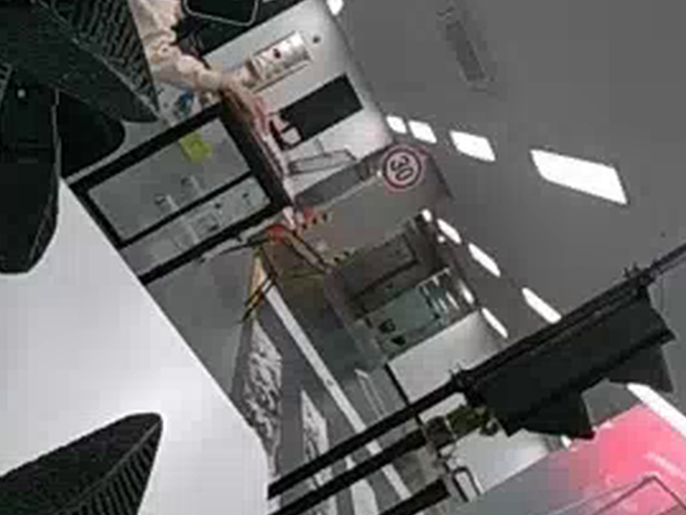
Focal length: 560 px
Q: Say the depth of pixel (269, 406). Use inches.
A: 141.0 inches.
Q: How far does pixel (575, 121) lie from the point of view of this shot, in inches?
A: 153.6 inches.
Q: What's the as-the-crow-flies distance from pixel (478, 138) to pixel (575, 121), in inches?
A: 70.0 inches.
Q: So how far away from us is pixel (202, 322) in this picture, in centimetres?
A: 330.0 centimetres.
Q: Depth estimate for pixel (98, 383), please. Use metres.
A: 0.518 metres.
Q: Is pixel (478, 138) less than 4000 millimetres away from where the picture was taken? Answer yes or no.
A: No.
